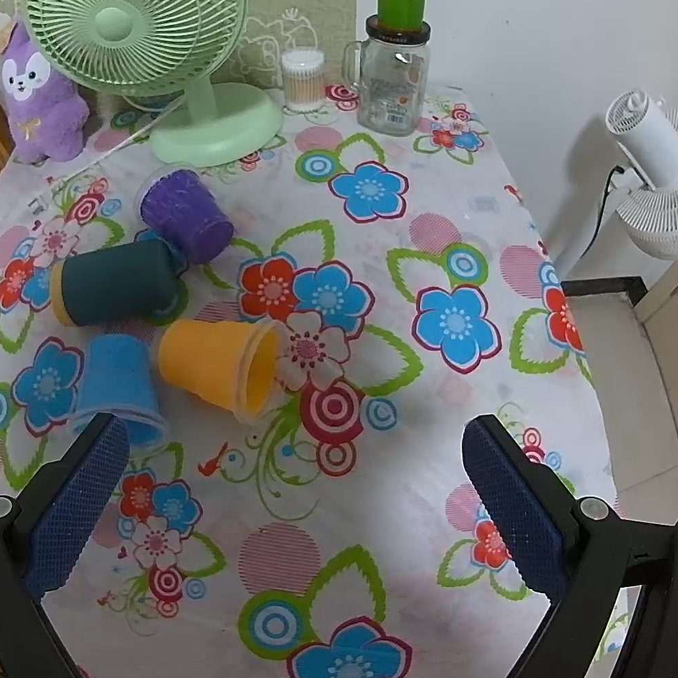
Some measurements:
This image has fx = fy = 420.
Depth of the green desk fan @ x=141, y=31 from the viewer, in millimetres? 285mm.
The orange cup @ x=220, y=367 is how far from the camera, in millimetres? 273mm.
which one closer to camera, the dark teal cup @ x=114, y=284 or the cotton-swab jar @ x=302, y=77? The dark teal cup.
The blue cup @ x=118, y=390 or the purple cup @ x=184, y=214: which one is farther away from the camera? The purple cup.
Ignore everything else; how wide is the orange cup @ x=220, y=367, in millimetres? 61mm.
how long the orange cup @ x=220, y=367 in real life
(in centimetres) 9.2cm.
